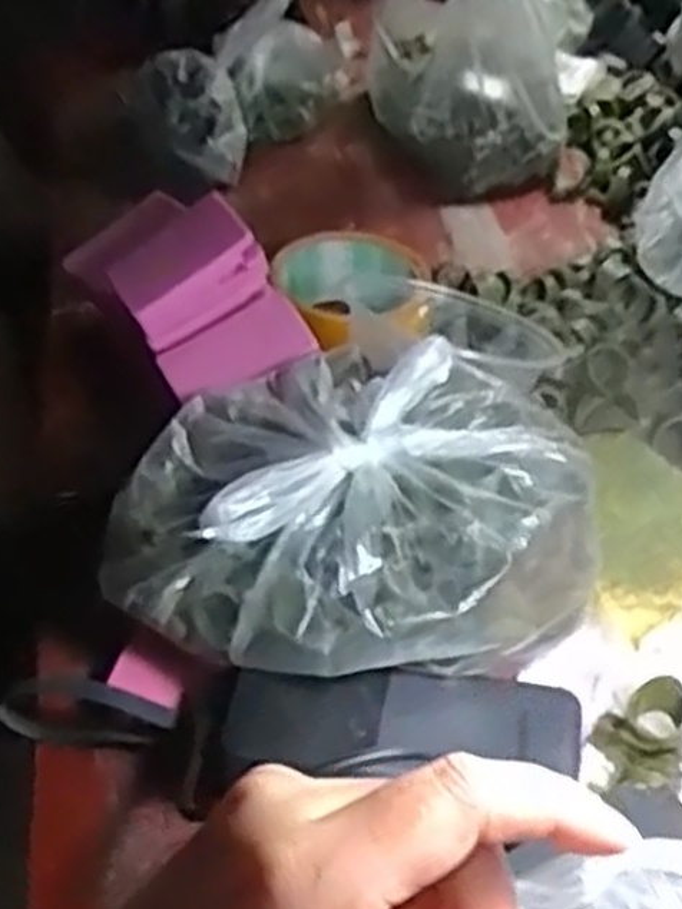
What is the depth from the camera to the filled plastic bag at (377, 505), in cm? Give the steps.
Edges: (109, 512), (593, 512)
Actual size across the view ~ 19.5 cm
Apparent size = 593 - 109 = 484 px
Focal length ~ 1110 px
Distance from the camera = focal length * actual size / apparent size = 1110 * 19.5 / 484 = 44.7 cm
